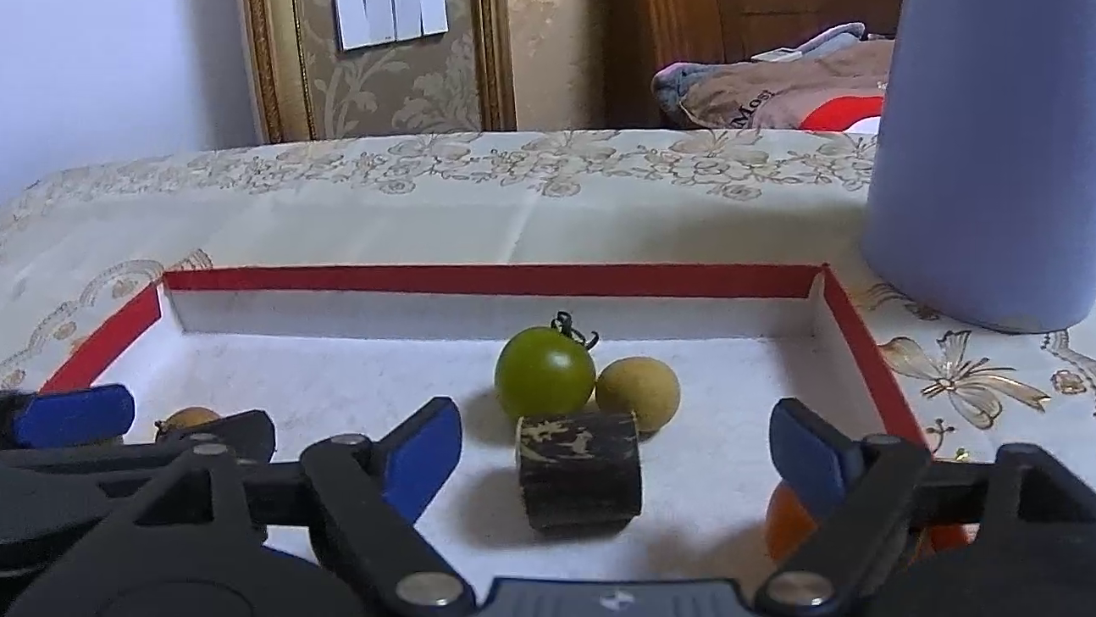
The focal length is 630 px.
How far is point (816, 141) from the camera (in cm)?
51.7
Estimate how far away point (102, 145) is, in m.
0.697
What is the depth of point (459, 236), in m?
0.373
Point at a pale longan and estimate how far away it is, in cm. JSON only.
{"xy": [638, 392], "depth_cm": 20.9}
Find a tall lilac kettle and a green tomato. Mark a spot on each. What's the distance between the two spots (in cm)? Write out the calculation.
Tall lilac kettle: pixel (1023, 98), depth ≈ 23.4 cm
Green tomato: pixel (545, 371), depth ≈ 20.6 cm
Gap in the image plane ≈ 23.3 cm
Depth gap = 23.4 - 20.6 = 2.8 cm
Total distance = sqrt(gap in the image plane^2 + depth gap^2) = sqrt(23.3^2 + 2.8^2) = 23.5 cm
